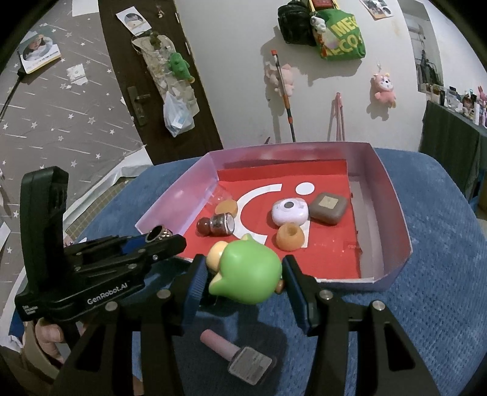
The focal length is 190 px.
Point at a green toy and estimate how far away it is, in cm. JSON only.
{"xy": [247, 268], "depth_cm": 9.6}
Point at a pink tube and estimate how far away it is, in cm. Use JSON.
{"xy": [210, 338], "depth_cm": 14.7}
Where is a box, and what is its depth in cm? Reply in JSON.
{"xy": [383, 235], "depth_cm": 17.8}
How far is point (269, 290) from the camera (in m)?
0.096
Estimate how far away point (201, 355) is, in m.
0.146
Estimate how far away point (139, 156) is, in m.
0.828
